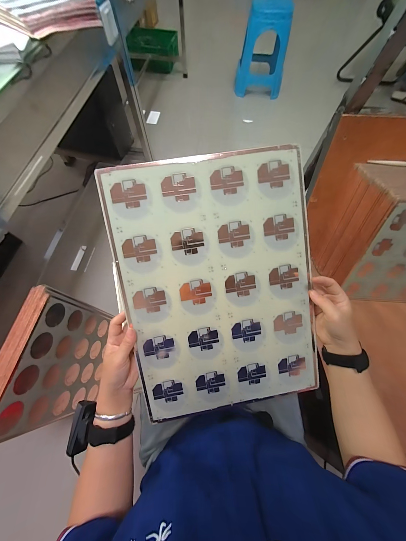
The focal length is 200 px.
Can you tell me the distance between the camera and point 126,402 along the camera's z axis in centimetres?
34.4

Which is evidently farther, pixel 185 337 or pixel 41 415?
pixel 41 415

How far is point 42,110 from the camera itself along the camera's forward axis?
48.6cm

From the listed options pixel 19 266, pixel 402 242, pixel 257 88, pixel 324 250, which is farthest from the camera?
pixel 257 88

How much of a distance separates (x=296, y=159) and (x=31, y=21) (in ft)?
2.15

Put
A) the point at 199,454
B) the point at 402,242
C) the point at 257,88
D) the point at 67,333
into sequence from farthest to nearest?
1. the point at 257,88
2. the point at 67,333
3. the point at 402,242
4. the point at 199,454

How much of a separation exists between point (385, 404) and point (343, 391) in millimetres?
322

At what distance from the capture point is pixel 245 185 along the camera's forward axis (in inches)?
13.11

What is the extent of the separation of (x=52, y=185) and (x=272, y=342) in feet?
5.01

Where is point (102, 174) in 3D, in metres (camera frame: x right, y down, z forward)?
(-0.156, -0.149, 0.312)

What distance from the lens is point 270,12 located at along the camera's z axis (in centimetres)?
124.1

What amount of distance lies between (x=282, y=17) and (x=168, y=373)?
6.700 feet

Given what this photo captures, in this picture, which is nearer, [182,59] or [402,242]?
[402,242]

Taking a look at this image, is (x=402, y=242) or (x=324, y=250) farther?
(x=324, y=250)

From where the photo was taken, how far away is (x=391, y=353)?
565 millimetres

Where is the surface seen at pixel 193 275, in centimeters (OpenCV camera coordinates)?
(-1.6, 0.8, 34.5)

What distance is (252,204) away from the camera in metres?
0.34

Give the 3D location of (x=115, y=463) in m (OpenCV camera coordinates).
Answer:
(-0.134, 0.296, 0.308)

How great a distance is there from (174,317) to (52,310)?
397 millimetres

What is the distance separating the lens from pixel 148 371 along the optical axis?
359 millimetres

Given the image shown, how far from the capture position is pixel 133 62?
1.58 metres

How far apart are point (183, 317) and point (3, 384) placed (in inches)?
17.73

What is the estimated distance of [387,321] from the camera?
0.62 m
